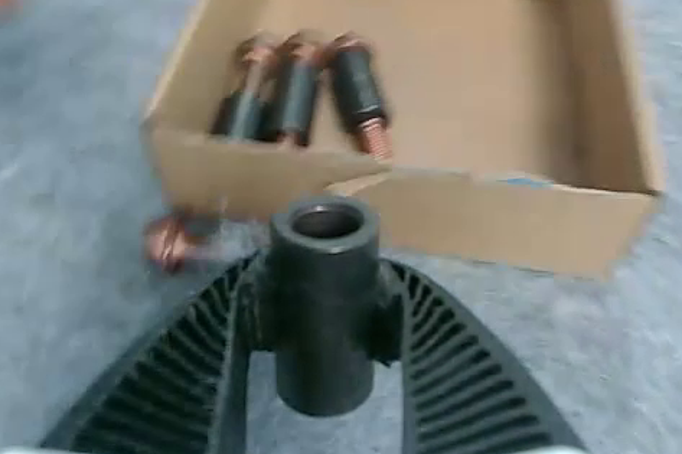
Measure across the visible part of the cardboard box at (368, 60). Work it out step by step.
Physical span ≈ 15.3 cm
Edges: (183, 32), (646, 102)
Span in pixels = √((646 − 183)² + (102 − 32)²) = 468 px
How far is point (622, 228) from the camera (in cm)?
19.9
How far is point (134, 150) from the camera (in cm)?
24.7
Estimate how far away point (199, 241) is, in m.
0.212
